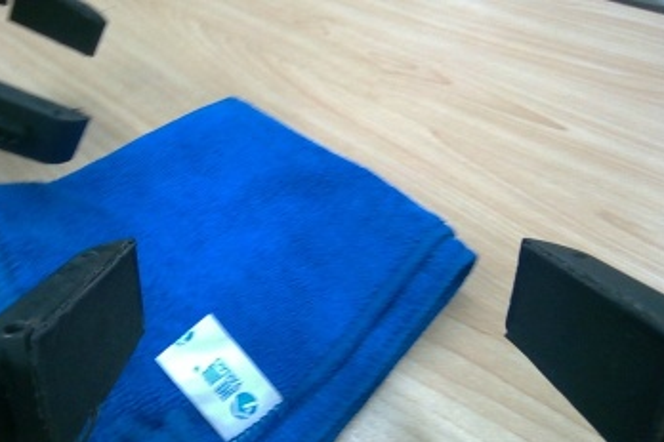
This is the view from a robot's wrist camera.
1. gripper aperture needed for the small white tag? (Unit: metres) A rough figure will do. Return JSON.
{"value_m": 0.02}
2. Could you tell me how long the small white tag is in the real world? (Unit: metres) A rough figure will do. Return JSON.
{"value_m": 0.04}
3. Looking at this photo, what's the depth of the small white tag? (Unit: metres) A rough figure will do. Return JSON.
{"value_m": 0.14}
